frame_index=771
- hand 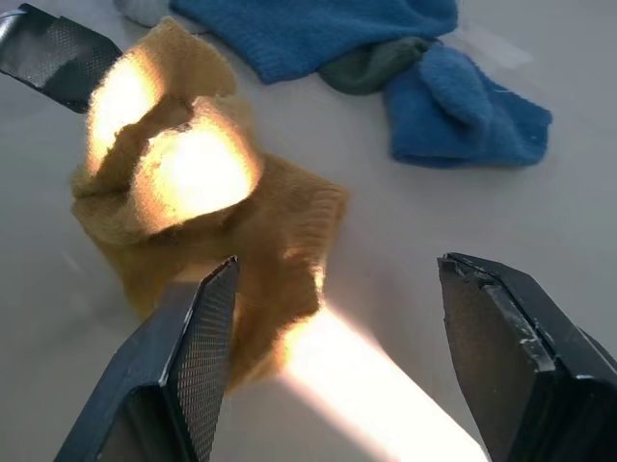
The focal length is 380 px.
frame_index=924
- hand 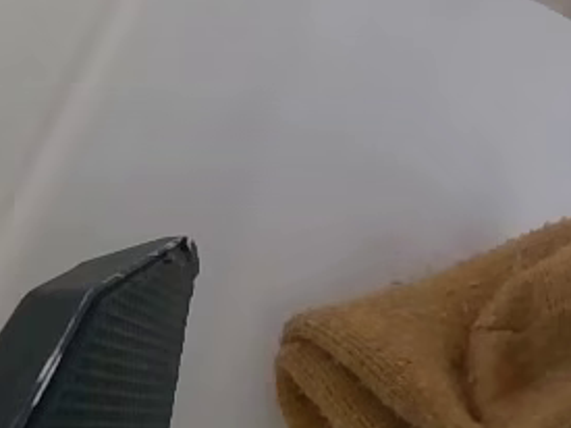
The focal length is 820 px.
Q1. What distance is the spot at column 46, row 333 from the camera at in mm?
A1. 74mm

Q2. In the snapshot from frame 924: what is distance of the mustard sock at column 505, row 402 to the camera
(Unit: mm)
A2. 133mm

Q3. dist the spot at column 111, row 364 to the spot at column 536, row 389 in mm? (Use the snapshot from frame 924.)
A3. 82mm

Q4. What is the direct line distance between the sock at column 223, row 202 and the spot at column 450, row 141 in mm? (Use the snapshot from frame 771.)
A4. 120mm

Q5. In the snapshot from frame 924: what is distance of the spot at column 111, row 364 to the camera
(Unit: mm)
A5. 79mm

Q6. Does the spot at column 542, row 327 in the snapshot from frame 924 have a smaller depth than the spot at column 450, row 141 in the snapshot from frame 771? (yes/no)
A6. yes

